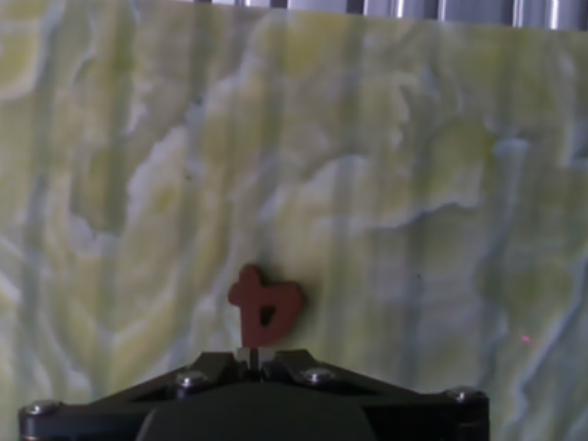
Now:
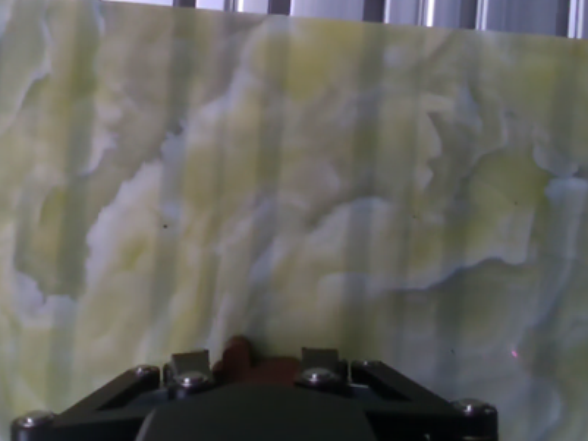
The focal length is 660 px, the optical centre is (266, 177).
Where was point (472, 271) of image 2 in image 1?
[434, 214]
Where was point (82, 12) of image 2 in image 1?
[122, 6]
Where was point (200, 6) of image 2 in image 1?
[215, 1]
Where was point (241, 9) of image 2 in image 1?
[248, 3]
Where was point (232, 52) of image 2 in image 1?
[242, 38]
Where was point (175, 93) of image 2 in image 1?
[196, 71]
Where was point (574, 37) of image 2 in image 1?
[516, 25]
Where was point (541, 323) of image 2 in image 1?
[489, 254]
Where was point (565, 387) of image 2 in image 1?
[508, 305]
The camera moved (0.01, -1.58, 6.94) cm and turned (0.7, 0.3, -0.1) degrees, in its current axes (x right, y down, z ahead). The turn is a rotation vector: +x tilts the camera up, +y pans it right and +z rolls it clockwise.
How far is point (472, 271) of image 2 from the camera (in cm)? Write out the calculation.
In image 1: (434, 214)
Lens distortion: small
Without the rotation = (434, 214) rotated by (-0.7, -0.3, 0.1) degrees = (430, 222)
Disparity in y = 222 - 271 = -49 px
Pixels from centre = 222 - 177 = 45 px
Depth = (focal length × move down - pixels from centre × move ahead) / disparity = (660 × (-1.58) - 45 × 6.94) / (-49) = (-1042.8 - 312.3) / (-49) = -1355.1 / (-49) = 27.7 cm
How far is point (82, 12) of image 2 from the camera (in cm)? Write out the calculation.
In image 1: (122, 6)
Lens distortion: small
Without the rotation = (122, 6) rotated by (-0.7, -0.3, 0.1) degrees = (119, 14)
Disparity in x = 119 - 82 = 37 px
Pixels from centre = 119 - 266 = -147 px
Depth = (focal length × move right - pixels from centre × move ahead) / disparity = (660 × 0.01 - (-147) × 6.94) / 37 = (6.6 - (-1020.18)) / 37 = 1026.78 / 37 = 27.8 cm
